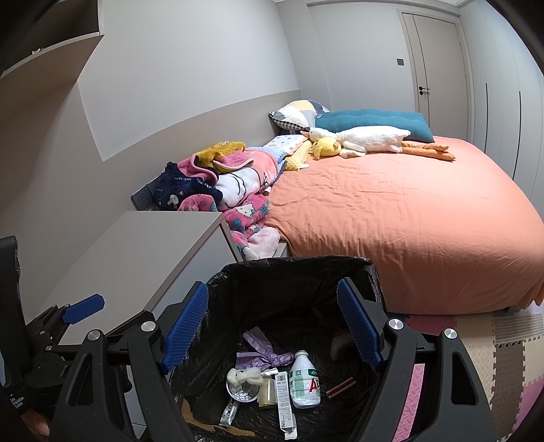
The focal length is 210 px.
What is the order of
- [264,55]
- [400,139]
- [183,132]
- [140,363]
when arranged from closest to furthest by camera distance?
[140,363]
[183,132]
[400,139]
[264,55]

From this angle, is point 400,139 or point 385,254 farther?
point 400,139

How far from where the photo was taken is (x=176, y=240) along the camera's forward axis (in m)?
0.408

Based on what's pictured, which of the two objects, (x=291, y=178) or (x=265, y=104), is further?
(x=265, y=104)

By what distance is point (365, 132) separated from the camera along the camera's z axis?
1261 mm

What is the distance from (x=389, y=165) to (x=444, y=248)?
668 mm

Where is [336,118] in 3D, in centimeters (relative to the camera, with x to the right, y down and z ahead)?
(55.0, -96.3, 157.3)

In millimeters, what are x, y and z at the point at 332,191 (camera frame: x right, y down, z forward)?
(286, -183, 971)

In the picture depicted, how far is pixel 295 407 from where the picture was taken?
1.049ft

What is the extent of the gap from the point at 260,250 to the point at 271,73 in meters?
1.825

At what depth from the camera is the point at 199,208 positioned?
0.625 metres

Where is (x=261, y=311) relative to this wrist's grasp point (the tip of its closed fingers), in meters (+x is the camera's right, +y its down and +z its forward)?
(-0.027, 0.165, 0.359)

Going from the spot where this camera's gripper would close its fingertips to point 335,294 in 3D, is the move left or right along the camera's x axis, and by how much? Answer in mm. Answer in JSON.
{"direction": "right", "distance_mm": 132}

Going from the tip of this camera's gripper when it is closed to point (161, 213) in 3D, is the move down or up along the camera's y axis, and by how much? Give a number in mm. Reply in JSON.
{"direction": "up", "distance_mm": 84}

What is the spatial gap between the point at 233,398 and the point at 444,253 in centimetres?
79.5

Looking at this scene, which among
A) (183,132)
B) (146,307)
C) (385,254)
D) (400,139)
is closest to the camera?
(146,307)

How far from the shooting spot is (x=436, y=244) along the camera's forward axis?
1.929ft

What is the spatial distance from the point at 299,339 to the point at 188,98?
1131 mm

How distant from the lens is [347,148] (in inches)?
52.22

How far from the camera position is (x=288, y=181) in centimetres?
115.7

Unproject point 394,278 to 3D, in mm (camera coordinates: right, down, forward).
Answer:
(462, 187, 680)

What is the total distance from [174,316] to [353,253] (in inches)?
28.59

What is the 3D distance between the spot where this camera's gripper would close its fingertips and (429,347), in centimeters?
9.8

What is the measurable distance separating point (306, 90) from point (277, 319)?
9.138 ft

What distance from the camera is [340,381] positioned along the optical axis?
1.139ft

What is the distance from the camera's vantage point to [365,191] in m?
0.913
